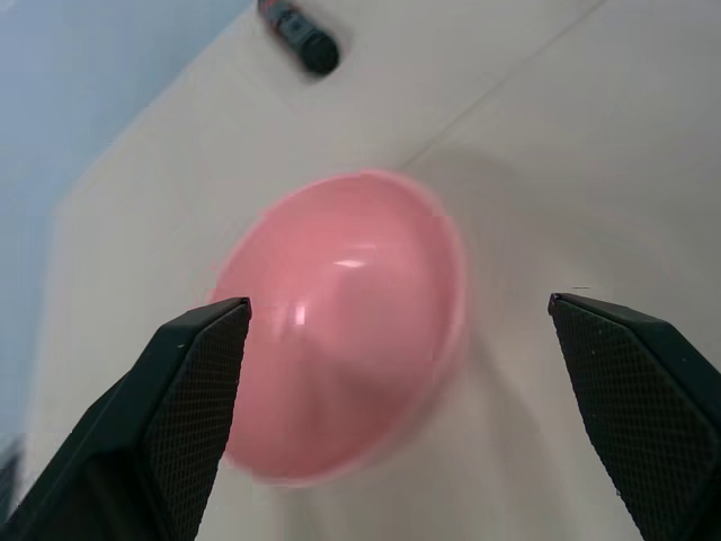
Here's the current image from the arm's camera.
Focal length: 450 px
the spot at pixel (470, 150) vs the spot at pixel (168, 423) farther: the spot at pixel (470, 150)
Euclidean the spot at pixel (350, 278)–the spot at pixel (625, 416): 184 millimetres
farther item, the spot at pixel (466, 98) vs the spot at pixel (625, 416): the spot at pixel (466, 98)
